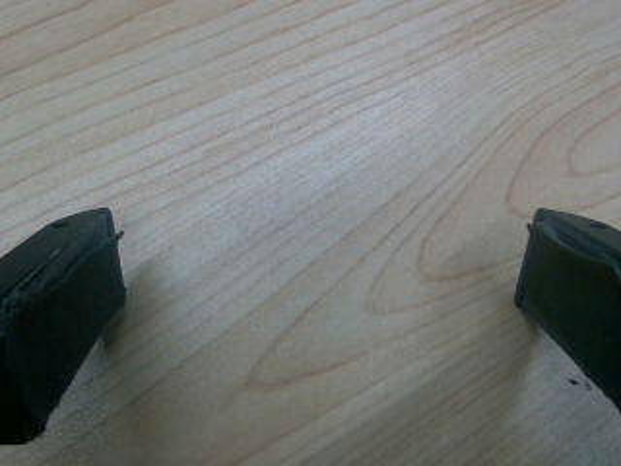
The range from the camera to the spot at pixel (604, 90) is 124 mm.
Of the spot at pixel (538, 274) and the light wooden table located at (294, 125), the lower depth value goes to the spot at pixel (538, 274).
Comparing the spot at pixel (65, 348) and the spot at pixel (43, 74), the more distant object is the spot at pixel (43, 74).
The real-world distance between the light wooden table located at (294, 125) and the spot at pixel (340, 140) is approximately 13 mm.
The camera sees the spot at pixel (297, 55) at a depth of 123 mm.
